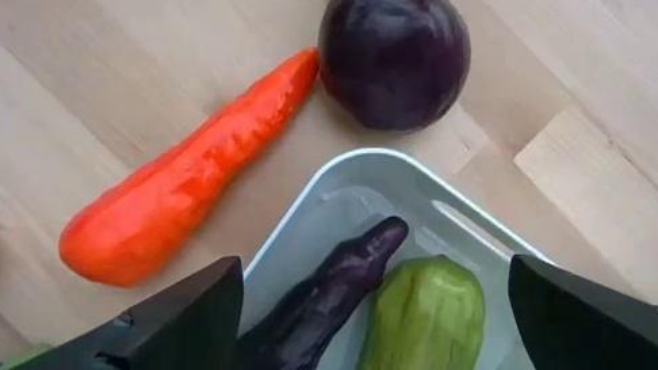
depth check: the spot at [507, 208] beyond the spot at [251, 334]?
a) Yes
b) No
a
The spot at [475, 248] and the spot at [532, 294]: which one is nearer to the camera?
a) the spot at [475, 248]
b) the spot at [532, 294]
b
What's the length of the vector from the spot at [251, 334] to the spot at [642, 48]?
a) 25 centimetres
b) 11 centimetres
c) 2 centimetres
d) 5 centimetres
a
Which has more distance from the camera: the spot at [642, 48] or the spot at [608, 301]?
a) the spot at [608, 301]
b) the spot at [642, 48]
b
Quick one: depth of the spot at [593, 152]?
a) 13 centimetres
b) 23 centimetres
b
